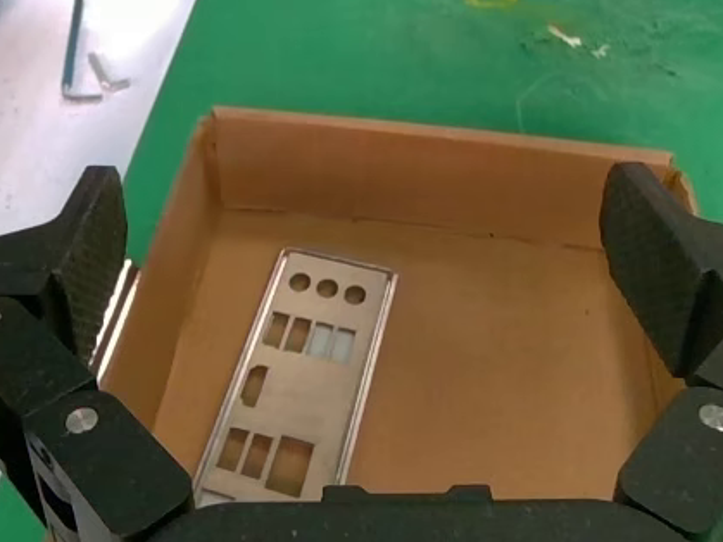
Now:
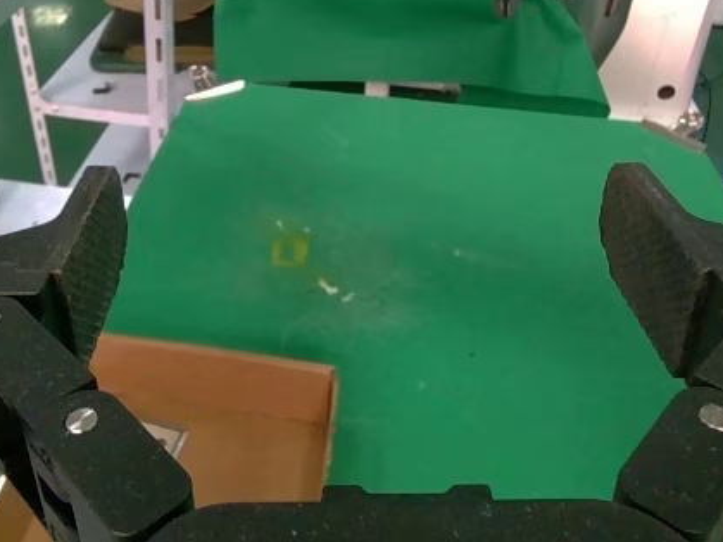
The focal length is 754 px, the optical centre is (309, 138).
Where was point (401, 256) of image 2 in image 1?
out of view
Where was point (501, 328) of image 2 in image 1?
out of view
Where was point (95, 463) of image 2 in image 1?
on the gripper
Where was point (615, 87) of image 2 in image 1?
out of view
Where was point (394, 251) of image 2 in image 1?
out of view
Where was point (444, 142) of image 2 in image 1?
out of view
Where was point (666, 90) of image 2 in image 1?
out of view
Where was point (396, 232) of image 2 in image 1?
out of view
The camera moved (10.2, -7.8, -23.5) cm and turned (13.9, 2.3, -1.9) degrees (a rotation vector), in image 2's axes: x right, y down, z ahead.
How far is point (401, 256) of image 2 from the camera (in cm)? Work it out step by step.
In image 1: out of view, so can't triangulate
Depth ≈ 66.6 cm
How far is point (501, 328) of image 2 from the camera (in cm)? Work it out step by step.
In image 1: out of view, so can't triangulate
Depth ≈ 60.0 cm
